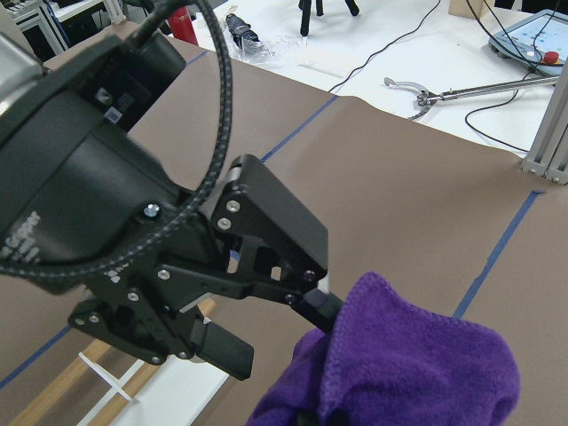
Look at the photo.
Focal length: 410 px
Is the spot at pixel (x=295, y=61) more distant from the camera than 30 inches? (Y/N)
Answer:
Y
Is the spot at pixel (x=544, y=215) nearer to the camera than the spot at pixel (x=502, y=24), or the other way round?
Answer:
the spot at pixel (x=544, y=215)
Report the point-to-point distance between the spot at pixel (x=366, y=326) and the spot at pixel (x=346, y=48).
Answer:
roughly 43.5 inches
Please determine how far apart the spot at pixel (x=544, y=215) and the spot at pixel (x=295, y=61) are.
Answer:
roughly 30.0 inches
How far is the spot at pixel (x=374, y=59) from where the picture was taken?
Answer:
roughly 42.7 inches
